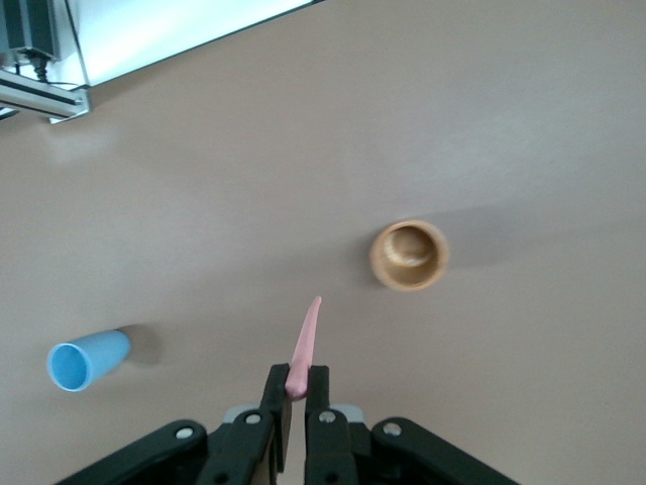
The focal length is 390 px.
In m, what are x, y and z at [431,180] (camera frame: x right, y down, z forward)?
(0.151, -0.091, 0.557)

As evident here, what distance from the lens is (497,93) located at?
20.65 inches

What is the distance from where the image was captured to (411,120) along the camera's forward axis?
0.553m

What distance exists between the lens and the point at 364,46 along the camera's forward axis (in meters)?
0.555

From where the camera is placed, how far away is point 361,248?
23.25 inches

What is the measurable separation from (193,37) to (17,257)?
0.533 m

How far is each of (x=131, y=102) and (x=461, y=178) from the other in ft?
1.789

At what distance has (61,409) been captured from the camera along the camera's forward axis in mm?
764

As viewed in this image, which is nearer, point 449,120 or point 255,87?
point 449,120

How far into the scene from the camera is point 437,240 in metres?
0.447

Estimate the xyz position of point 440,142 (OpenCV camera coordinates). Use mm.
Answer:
(162, -142, 548)

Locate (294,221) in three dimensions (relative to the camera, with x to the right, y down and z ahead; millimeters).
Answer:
(-49, -35, 609)

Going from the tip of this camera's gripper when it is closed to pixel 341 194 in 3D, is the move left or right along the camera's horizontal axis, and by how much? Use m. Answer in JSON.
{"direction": "right", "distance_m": 0.035}

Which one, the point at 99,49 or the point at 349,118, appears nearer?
the point at 349,118

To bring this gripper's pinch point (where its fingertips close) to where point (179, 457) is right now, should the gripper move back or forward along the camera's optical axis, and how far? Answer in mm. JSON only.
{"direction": "back", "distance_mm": 62}

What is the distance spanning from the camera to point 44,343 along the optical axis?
2.462ft

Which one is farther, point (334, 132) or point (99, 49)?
point (99, 49)

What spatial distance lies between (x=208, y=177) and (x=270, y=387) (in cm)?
54.5

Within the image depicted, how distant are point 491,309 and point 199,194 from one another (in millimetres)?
485

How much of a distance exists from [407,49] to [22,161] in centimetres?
70.2

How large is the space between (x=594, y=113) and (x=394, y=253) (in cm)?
31.5

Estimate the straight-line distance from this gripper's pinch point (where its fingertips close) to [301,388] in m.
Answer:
0.016

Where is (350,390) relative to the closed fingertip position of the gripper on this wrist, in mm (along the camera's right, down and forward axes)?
(51, 173, 457)

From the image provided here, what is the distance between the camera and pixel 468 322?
56.9 cm

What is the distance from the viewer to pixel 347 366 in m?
0.618
